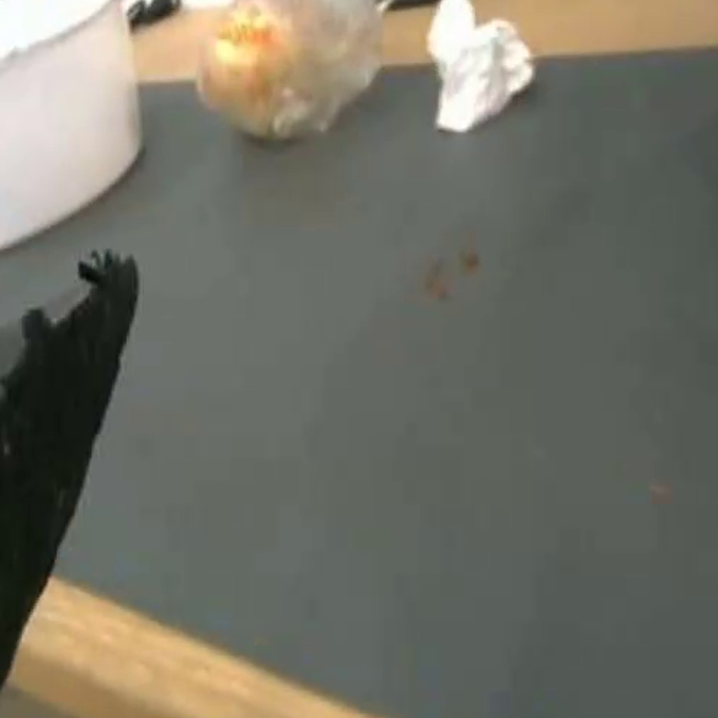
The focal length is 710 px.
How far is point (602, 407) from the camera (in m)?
0.246
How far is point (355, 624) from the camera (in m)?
0.206
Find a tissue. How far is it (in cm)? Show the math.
Pixel: (484, 60)
Endpoints: (437, 62), (529, 51)
Span in the image = √((529 - 437)² + (62 - 51)²) = 93 px
Real span ≈ 5.8 cm
Depth = focal length × real span / span in the image = 710 × 5.8 / 93 = 44.3 cm
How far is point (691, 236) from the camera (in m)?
0.309
